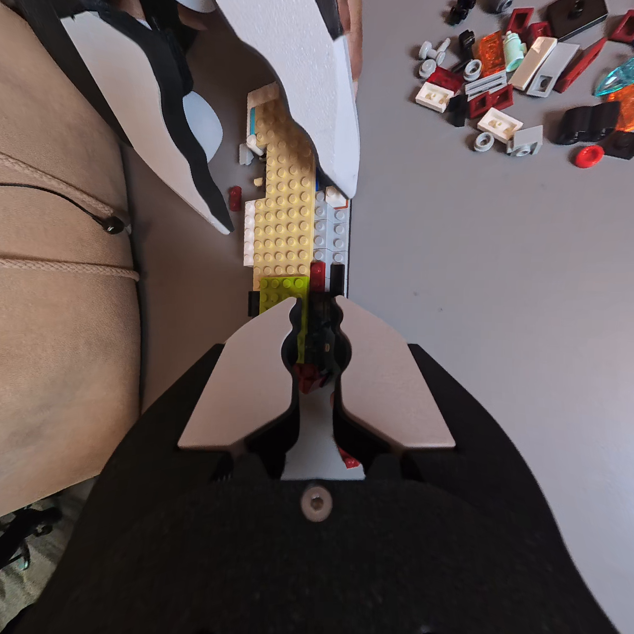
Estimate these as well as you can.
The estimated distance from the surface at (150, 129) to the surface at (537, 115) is 0.170 meters.
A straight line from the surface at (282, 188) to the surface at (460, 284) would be 0.111 meters long.
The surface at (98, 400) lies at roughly 0.212 meters from the camera.
